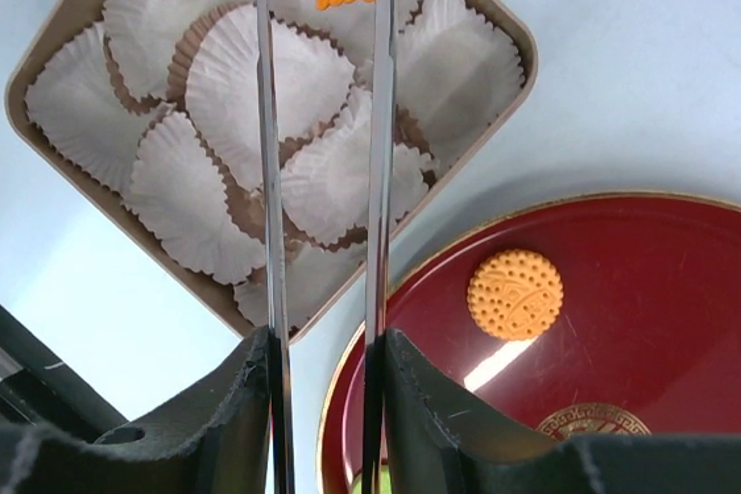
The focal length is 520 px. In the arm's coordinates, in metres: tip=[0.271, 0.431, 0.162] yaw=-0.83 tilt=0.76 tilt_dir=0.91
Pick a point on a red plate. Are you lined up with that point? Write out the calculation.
Red plate: pixel (641, 355)
Spot straight below the gripper: (373, 271)
Error right in the image ≈ 0.142 m
Error up in the image ≈ -0.043 m
Image right, in the arm's axes = (cos(yaw), sin(yaw)) = (cos(-0.83), sin(-0.83)) = (0.675, -0.738)
Image up, in the arm's axes = (-sin(yaw), cos(yaw)) = (0.738, 0.675)
Move = error right × image right + error up × image up = 0.142 × (0.675, -0.738) + (-0.043) × (0.738, 0.675) = (0.064, -0.134) m
Goal = tip + move = (0.271, 0.431) + (0.064, -0.134) = (0.335, 0.297) m
Length of the move = √(0.064² + (-0.134)²) = 0.148 m
Lined up (within 0.02 m)? 0.148 ≥ 0.02, so no
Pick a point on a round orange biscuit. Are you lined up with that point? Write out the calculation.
Round orange biscuit: pixel (516, 293)
Spot straight below the gripper: (373, 271)
Error right in the image ≈ 0.075 m
Error up in the image ≈ -0.009 m
Image right, in the arm's axes = (cos(yaw), sin(yaw)) = (cos(-0.83), sin(-0.83)) = (0.675, -0.738)
Image up, in the arm's axes = (-sin(yaw), cos(yaw)) = (0.738, 0.675)
Move = error right × image right + error up × image up = 0.075 × (0.675, -0.738) + (-0.009) × (0.738, 0.675) = (0.044, -0.061) m
Goal = tip + move = (0.271, 0.431) + (0.044, -0.061) = (0.315, 0.370) m
Length of the move = √(0.044² + (-0.061)²) = 0.075 m
Lined up (within 0.02 m)? 0.075 ≥ 0.02, so no
